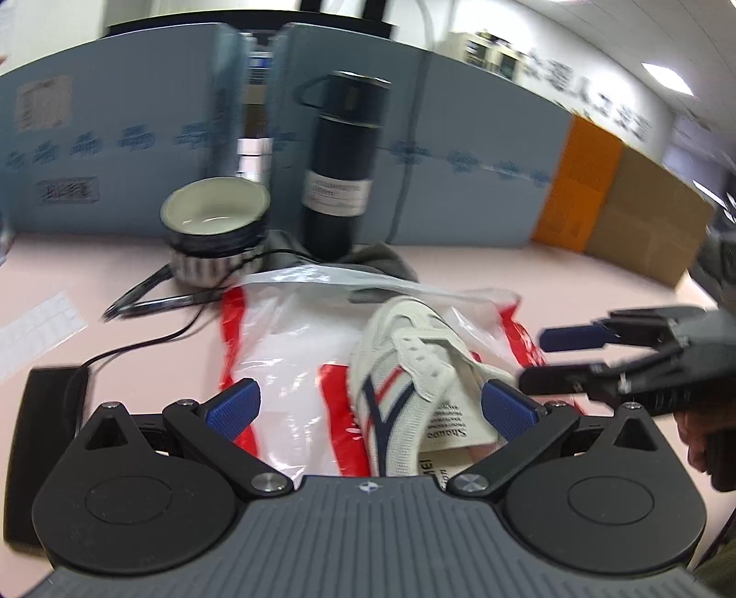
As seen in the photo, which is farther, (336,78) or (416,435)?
(336,78)

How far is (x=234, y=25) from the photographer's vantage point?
31.5 cm

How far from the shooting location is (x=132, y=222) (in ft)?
1.265

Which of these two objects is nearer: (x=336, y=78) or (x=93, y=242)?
(x=336, y=78)

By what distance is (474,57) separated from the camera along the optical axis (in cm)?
314.7

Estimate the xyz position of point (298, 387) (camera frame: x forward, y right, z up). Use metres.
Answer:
(0.258, -0.054, -0.068)

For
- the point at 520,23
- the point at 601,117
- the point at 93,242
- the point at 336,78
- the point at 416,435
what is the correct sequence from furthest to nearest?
the point at 601,117 → the point at 520,23 → the point at 93,242 → the point at 336,78 → the point at 416,435

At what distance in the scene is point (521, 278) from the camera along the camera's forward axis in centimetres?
51.2

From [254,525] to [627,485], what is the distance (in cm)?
7.3

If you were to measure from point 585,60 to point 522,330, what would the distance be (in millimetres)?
5253

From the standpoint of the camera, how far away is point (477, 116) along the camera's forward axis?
414mm

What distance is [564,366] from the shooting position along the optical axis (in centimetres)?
17.9

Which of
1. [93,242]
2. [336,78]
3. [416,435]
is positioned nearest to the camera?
[416,435]

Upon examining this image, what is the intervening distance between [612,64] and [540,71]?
142.0 centimetres

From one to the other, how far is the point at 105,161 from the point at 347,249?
13.80 inches

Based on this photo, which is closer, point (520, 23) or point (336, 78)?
point (336, 78)

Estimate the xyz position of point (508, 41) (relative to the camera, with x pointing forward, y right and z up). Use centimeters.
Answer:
(312.3, 173.2, 320.8)

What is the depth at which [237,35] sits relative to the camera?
32.3cm

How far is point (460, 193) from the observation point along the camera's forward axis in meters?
0.486

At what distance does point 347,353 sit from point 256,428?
10.8cm

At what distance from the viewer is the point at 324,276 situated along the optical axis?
314 mm

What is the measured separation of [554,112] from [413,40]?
3.779 metres

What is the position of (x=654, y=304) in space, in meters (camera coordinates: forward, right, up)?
(0.583, 0.648, -0.012)
